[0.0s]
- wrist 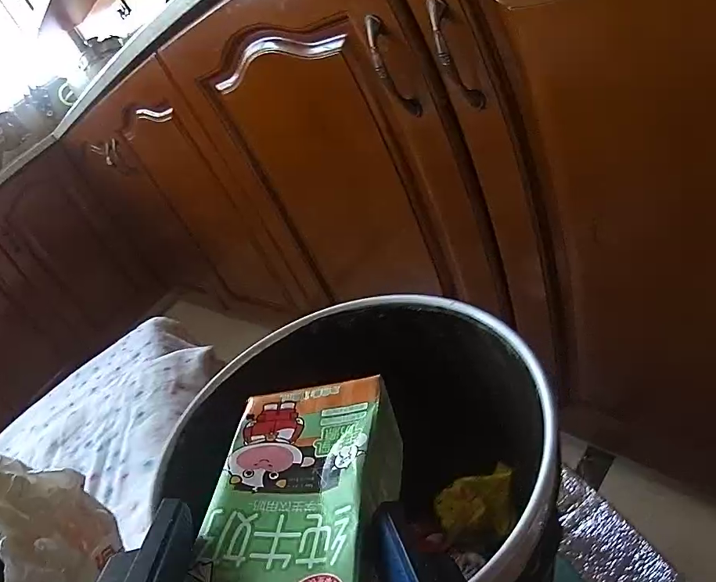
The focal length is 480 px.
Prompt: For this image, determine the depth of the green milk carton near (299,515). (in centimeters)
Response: 10.7cm

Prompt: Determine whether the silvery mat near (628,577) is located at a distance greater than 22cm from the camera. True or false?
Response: true

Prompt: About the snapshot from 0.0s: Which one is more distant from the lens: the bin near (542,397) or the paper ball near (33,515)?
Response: the bin

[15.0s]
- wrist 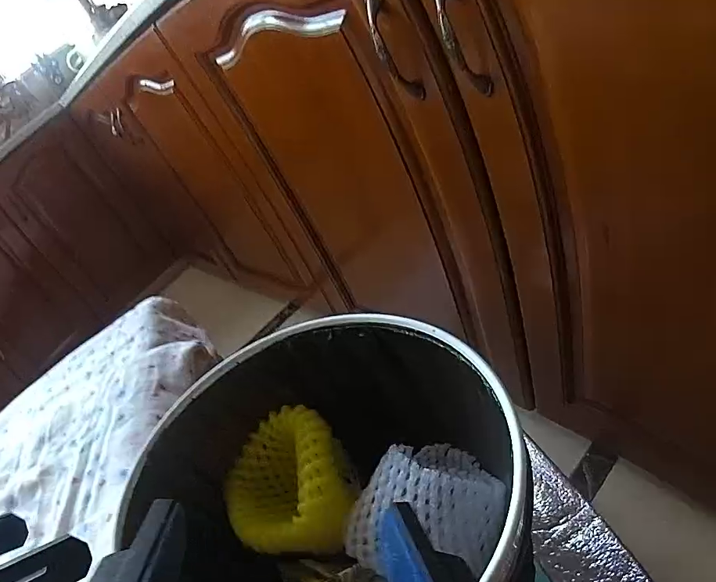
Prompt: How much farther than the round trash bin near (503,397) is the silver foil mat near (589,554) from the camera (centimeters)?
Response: 15.3cm

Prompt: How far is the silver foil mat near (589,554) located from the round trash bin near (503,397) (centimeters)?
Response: 27.8cm

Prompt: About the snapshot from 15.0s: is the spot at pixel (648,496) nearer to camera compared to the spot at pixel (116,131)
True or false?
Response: true

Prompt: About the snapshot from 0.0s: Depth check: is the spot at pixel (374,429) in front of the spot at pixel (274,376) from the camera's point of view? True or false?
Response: true

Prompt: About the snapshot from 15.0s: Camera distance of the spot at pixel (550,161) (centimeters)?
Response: 39.1cm

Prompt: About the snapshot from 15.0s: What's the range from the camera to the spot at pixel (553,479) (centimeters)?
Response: 41.2cm

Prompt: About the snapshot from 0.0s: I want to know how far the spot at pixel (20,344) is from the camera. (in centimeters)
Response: 127.9cm

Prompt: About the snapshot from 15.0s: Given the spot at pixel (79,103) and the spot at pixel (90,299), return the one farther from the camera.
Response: the spot at pixel (90,299)

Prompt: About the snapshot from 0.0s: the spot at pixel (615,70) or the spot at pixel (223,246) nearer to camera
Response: the spot at pixel (615,70)

